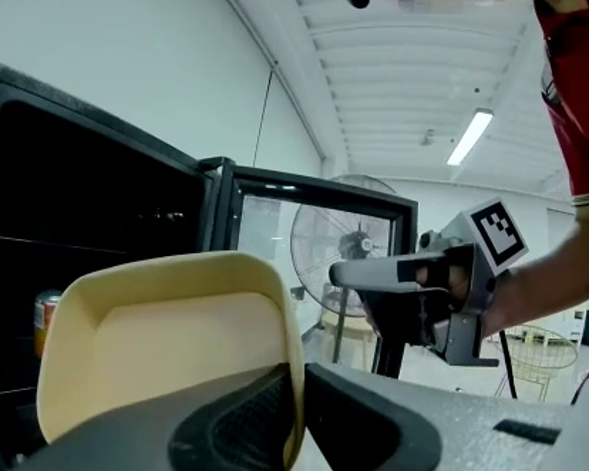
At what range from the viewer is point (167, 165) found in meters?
0.308

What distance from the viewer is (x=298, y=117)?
2.374 metres

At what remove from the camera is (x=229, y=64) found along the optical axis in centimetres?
122.5

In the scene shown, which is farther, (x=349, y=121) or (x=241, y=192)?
(x=349, y=121)

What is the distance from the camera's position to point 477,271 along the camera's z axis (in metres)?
0.154

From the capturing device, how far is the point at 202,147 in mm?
1111

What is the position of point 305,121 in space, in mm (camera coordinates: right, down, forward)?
(132, -1405, 2529)

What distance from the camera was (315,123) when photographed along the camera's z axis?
8.496 feet

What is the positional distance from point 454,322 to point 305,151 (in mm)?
2730

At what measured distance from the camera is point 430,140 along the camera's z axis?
2429 mm

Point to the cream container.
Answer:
(170, 340)

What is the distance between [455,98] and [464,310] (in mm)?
3030

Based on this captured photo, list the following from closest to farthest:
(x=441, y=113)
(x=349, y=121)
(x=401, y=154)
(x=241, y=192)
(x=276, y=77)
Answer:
(x=241, y=192), (x=276, y=77), (x=441, y=113), (x=349, y=121), (x=401, y=154)

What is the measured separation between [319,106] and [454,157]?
192.7 centimetres

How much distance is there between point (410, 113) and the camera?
2472 mm

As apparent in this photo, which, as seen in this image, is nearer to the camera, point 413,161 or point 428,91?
point 428,91

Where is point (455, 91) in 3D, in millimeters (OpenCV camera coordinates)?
(1794, -1667, 1897)

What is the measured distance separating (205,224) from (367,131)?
335.6 cm
